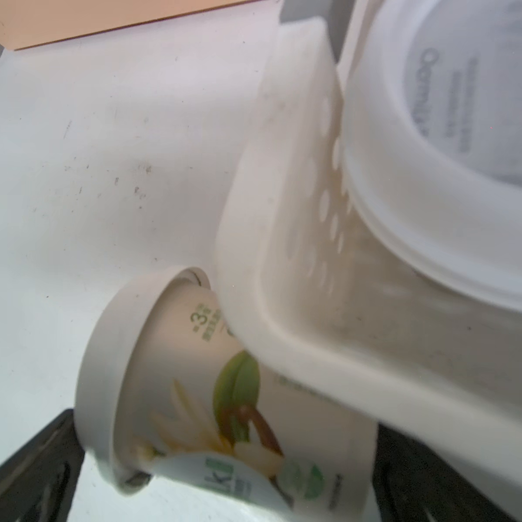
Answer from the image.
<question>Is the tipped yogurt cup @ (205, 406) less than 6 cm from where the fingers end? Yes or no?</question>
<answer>yes</answer>
